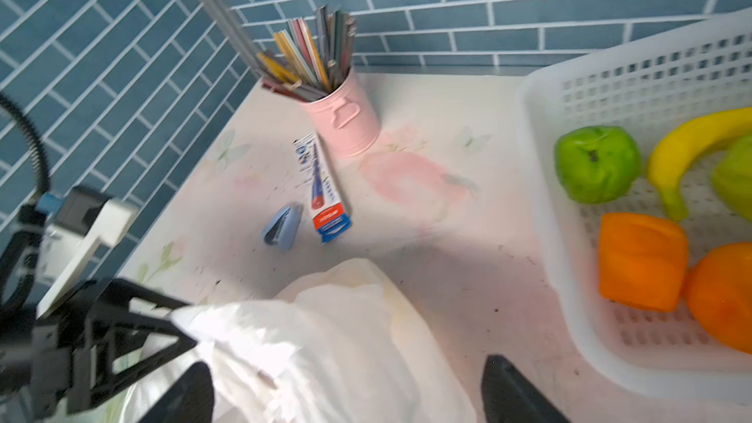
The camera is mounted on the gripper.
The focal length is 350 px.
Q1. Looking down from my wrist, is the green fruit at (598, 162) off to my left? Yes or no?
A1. No

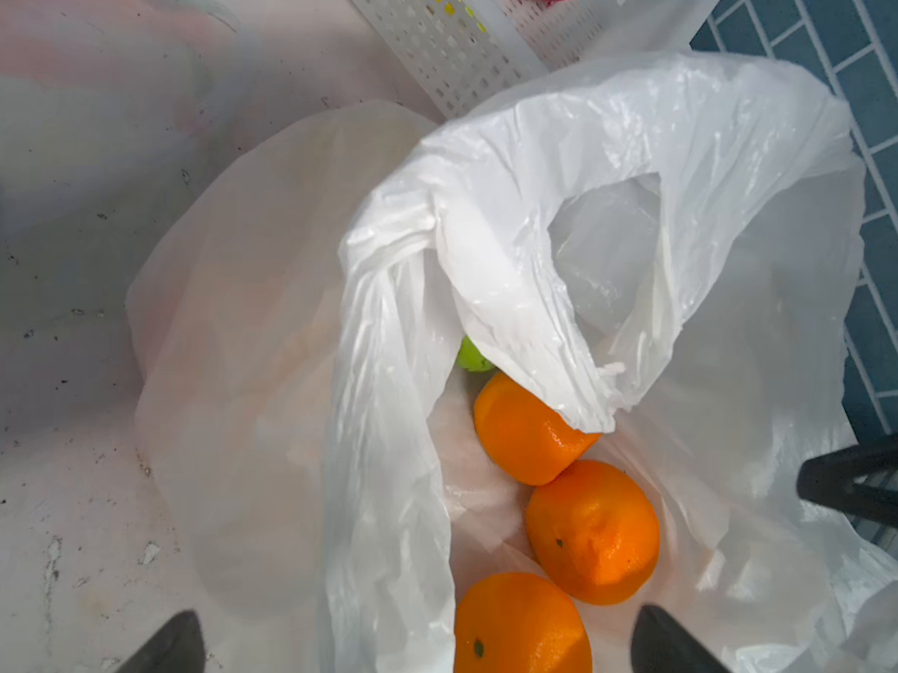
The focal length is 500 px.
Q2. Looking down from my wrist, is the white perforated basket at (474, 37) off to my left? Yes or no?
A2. No

